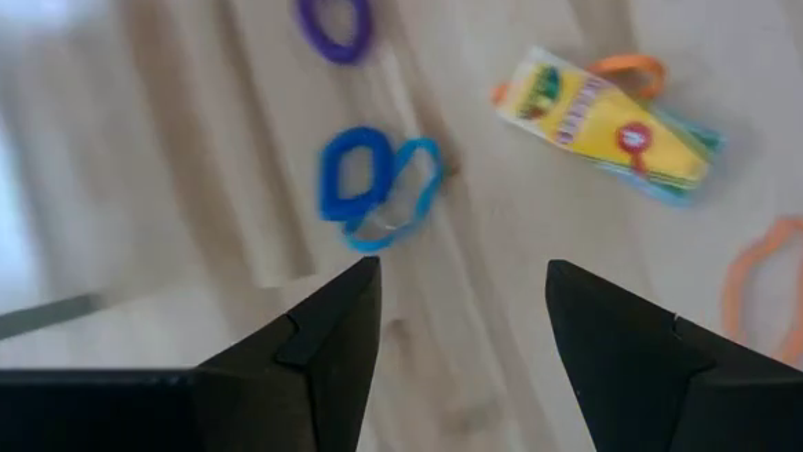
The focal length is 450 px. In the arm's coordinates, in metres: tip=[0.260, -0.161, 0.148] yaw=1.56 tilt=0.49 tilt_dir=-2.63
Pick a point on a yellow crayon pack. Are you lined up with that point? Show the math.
Yellow crayon pack: pixel (558, 101)
Where the gripper would land: (505, 259)
Offset right in the picture ≈ 0.028 m
Offset up in the picture ≈ 0.075 m
Picture right, in the arm's axes = (cos(yaw), sin(yaw)) = (cos(1.56), sin(1.56)) = (0.011, 1.000)
Picture up, in the arm's axes = (-sin(yaw), cos(yaw)) = (-1.000, 0.011)
Move = offset right · picture right + offset up · picture up = 0.028 · (0.011, 1.000) + 0.075 · (-1.000, 0.011) = (-0.075, 0.029) m
Target = tip + move = (0.260, -0.161) + (-0.075, 0.029) = (0.185, -0.132) m
Length of the move = √((-0.075)² + 0.029²) = 0.080 m
Lined up (within 0.02 m)? 0.080 ≥ 0.02, so no
